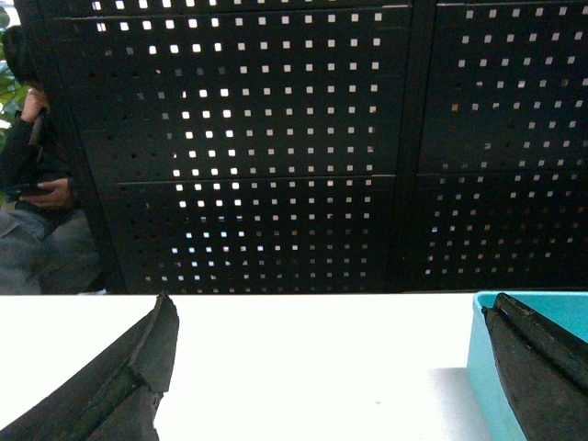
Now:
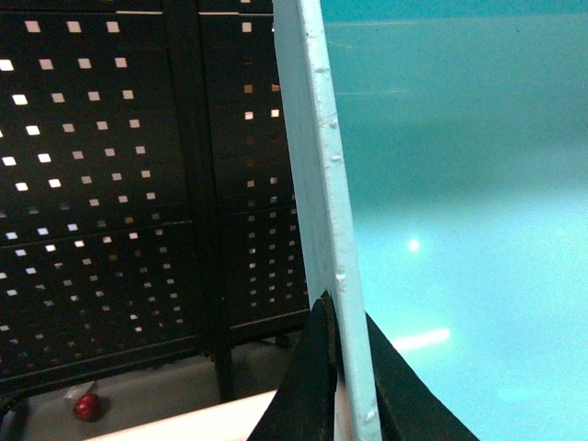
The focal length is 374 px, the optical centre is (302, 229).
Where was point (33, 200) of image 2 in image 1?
[293, 145]
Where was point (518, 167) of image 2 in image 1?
out of view
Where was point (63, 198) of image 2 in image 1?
[312, 145]
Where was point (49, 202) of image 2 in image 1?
[302, 147]
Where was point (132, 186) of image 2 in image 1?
[359, 140]
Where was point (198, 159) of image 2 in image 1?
[411, 121]
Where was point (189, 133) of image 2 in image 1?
[409, 99]
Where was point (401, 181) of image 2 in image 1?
out of view
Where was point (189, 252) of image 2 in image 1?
[387, 205]
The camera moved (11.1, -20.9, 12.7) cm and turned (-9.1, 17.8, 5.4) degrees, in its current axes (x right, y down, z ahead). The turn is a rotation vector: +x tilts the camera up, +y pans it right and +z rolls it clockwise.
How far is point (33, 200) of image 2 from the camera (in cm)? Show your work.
Same point in image 1: (293, 145)
Lens distortion: small
Corrected for the turn = (293, 145) rotated by (9.1, -17.8, -5.4) degrees = (156, 79)
Disparity in x = 156 - 33 = 123 px
Pixels from centre = 156 - 302 = -146 px
Depth = (focal length * move right - pixels from centre * move ahead) / disparity = (374 * 11.1 - (-146) * 12.7) / 123 = (4151.4 - (-1854.2)) / 123 = 6005.6 / 123 = 48.8 cm
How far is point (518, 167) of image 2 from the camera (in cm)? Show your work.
Same point in image 1: out of view, so can't triangulate
Depth ≈ 18.4 cm
